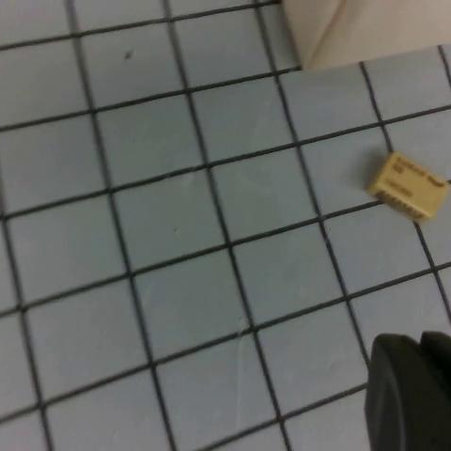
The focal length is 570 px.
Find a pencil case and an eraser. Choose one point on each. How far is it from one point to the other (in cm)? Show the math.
Pencil case: at (384, 28), depth: about 29.3 cm
Eraser: at (408, 184), depth: about 31.1 cm
Gap across the image: about 8.1 cm
Depth gap = 31.1 - 29.3 = 1.8 cm
Straight-line distance = sqrt(gap across the image^2 + depth gap^2) = sqrt(8.1^2 + 1.8^2) = 8.3 cm
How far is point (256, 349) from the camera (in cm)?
28.5
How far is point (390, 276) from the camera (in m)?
0.306
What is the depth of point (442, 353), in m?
0.100
